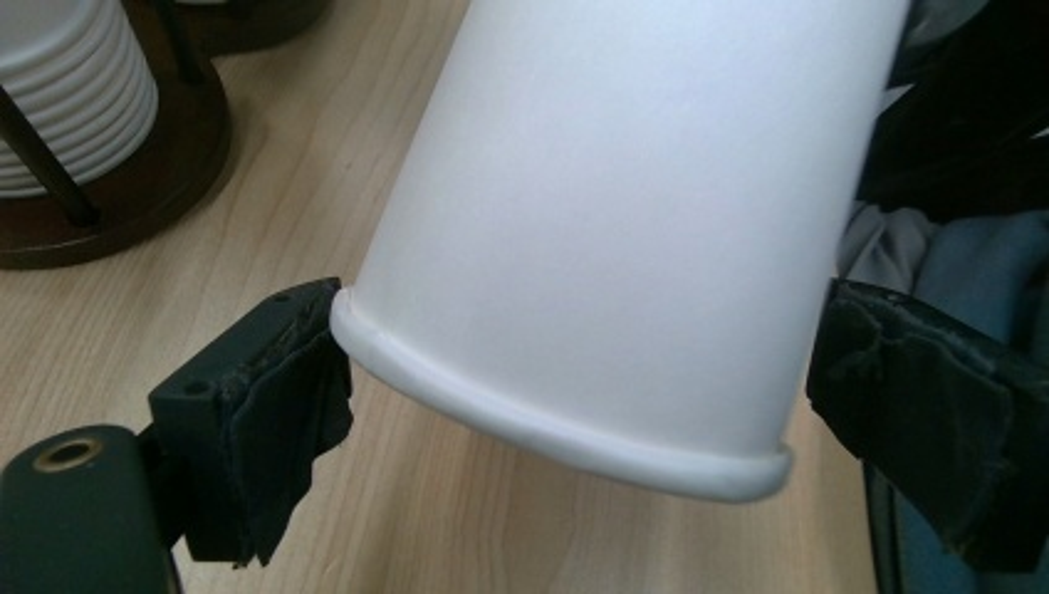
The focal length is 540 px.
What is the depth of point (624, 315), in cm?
6.6
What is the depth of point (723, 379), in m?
0.067
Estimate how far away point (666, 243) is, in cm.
6.6
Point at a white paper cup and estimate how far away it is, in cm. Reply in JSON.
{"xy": [585, 298], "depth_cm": 6.6}
